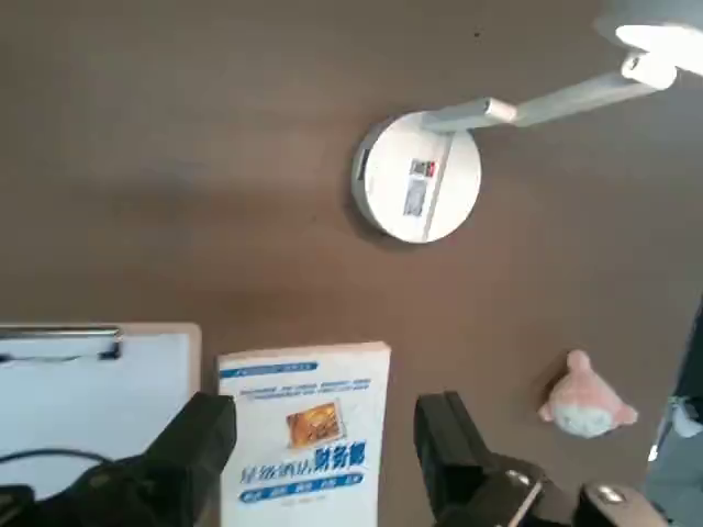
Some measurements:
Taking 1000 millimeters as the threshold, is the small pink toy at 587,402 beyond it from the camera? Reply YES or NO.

NO

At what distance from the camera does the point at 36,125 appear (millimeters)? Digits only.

309

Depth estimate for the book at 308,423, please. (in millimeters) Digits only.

431

